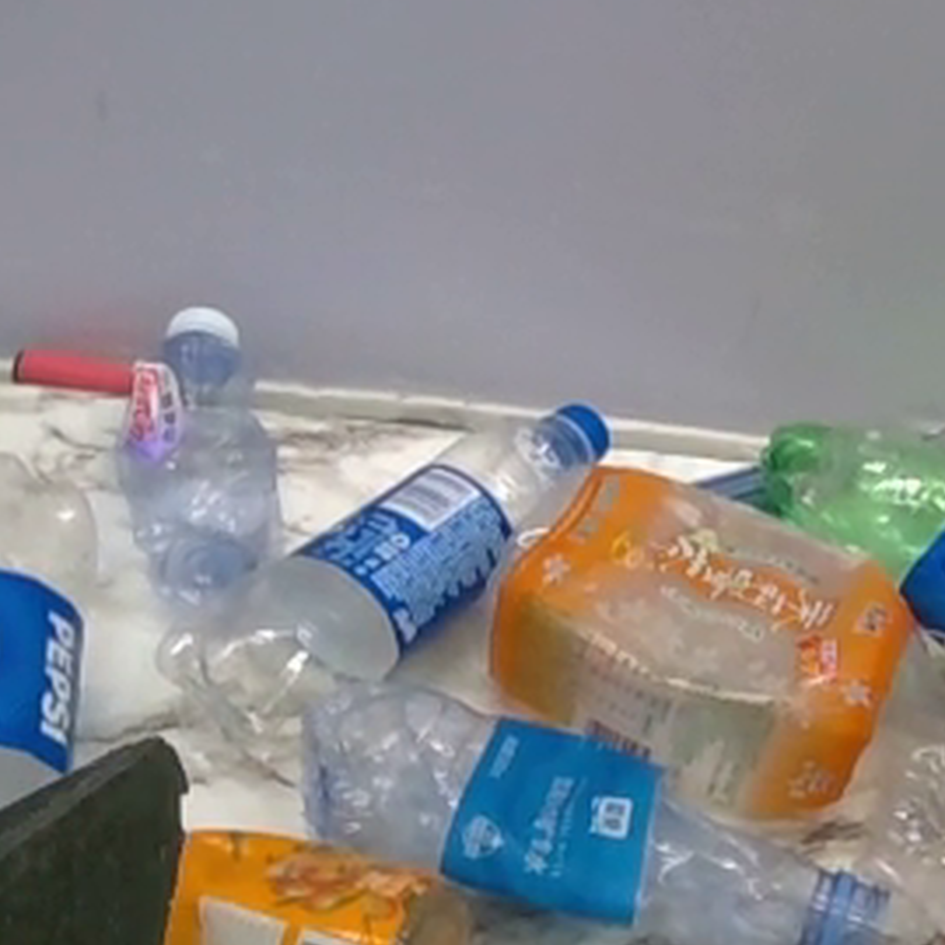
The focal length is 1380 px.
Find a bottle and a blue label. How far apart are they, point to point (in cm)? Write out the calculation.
Bottle: at (5, 537), depth: about 48.1 cm
Blue label: at (551, 817), depth: about 44.1 cm
Offset across the image: about 21.6 cm
Depth offset = 48.1 - 44.1 = 4.0 cm
Straight-line distance = sqrt(offset across the image^2 + depth offset^2) = sqrt(21.6^2 + 4.0^2) = 22.0 cm
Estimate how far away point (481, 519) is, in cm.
53.7
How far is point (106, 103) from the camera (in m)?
0.59
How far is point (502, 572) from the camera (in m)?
0.50
